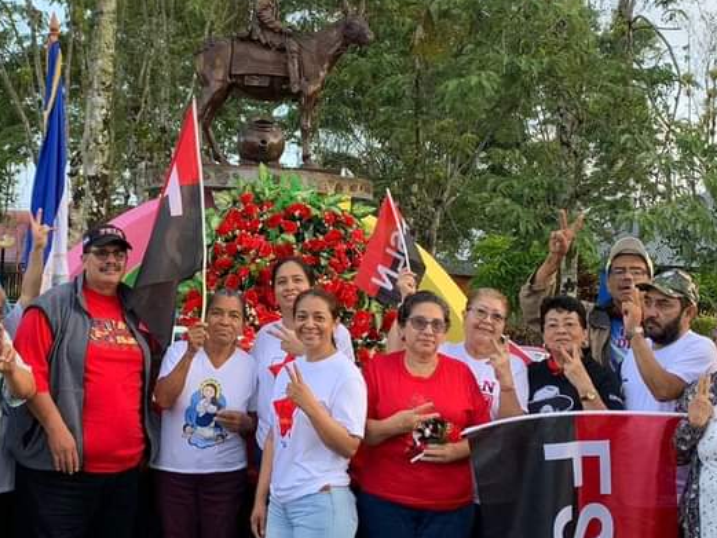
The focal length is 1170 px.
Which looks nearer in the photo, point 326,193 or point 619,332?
point 619,332

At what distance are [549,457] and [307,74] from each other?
232 inches

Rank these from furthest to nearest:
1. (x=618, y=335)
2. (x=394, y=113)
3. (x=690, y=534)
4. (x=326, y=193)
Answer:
(x=394, y=113), (x=326, y=193), (x=618, y=335), (x=690, y=534)

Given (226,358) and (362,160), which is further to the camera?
(362,160)

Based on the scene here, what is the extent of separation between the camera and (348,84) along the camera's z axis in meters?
22.6

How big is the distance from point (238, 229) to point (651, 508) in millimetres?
2973

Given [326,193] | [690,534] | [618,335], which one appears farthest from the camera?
[326,193]

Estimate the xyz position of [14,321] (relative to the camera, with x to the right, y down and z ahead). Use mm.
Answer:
(-1695, 260, 5646)

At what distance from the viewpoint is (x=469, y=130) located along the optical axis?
22.0 meters

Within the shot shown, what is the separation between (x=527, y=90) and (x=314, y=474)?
13758mm

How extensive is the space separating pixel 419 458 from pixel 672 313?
130cm

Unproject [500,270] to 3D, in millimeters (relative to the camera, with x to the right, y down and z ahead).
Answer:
(2235, 11, 18879)

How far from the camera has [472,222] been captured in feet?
85.4

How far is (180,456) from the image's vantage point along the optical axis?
4.84m

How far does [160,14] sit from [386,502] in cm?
1792

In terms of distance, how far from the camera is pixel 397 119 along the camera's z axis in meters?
22.8

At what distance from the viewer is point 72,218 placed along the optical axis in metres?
15.3

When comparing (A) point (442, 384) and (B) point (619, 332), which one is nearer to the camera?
(A) point (442, 384)

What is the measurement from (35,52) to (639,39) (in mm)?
10044

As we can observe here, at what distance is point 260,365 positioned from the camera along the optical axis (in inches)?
194

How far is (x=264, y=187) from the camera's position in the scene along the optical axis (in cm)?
687

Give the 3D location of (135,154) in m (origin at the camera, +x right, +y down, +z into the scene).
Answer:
(-4.57, -2.34, 23.58)

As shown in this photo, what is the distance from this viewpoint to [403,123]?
2274 centimetres
